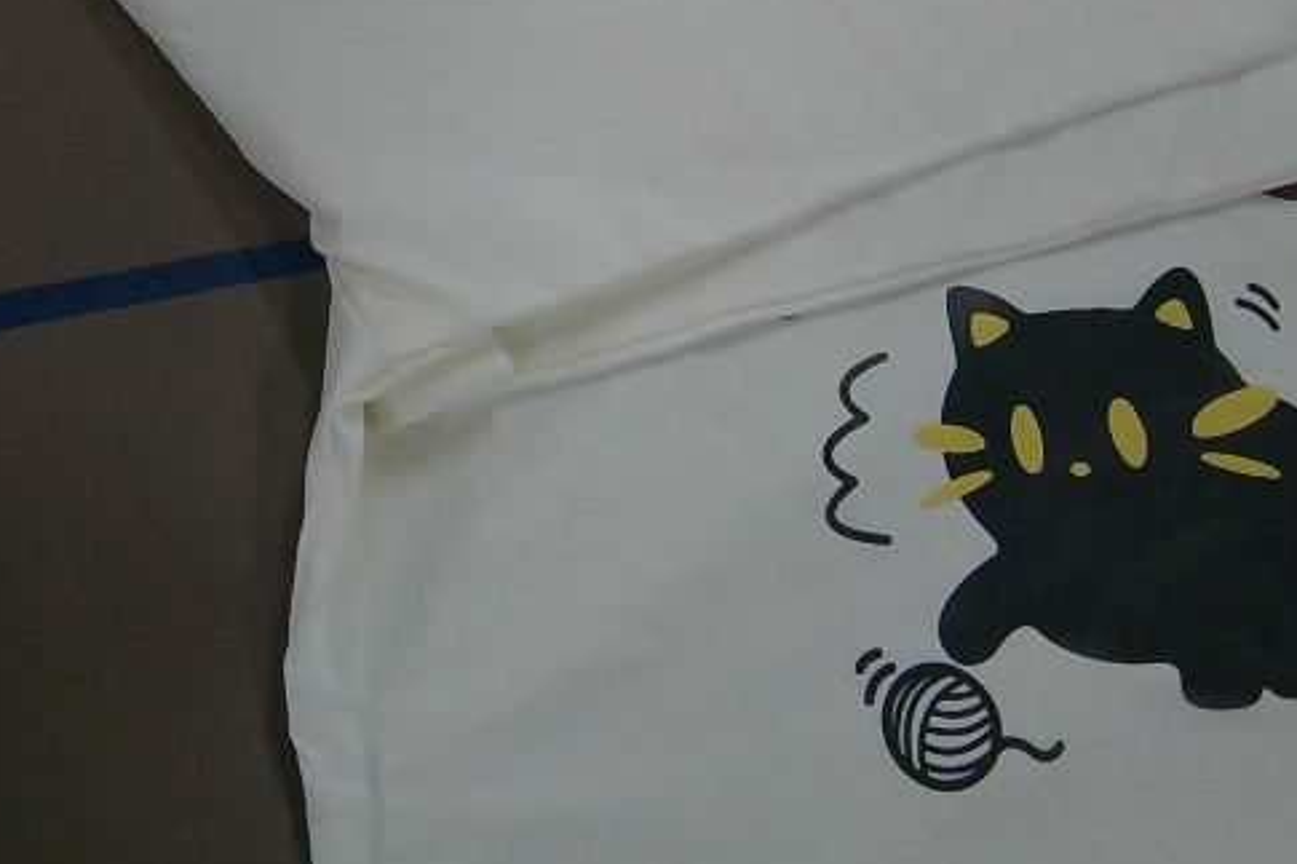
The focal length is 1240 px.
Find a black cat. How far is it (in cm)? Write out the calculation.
Pixel: (1172, 512)
Endpoints: (1165, 274), (1165, 662)
Size in pixels = 662 - 274 = 388 px
Physical size: about 11.2 cm
Distance from the camera = focal length * physical size / size in pixels = 1240 * 11.2 / 388 = 35.8 cm
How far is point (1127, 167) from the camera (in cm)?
38.1
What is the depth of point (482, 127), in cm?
35.9
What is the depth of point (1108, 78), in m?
0.39
